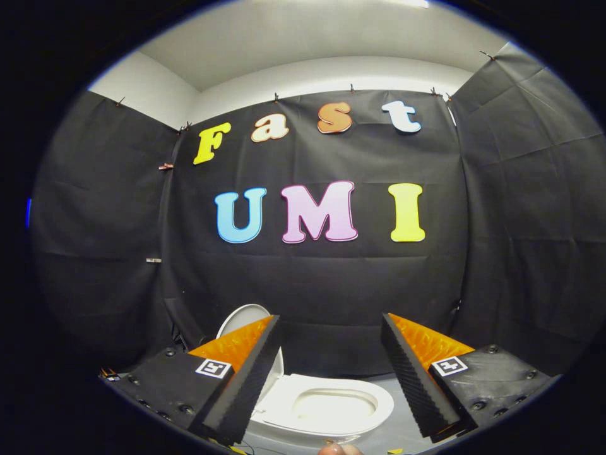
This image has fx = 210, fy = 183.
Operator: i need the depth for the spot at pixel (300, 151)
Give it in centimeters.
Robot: 100.7
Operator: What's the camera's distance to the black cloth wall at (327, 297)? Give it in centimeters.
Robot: 88.1
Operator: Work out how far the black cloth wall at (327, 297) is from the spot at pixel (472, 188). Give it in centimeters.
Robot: 90.9
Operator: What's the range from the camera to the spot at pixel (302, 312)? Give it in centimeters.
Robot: 90.8
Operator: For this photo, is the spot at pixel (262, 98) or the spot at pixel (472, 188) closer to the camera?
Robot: spot at pixel (472, 188)
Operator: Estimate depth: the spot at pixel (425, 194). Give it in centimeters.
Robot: 80.6
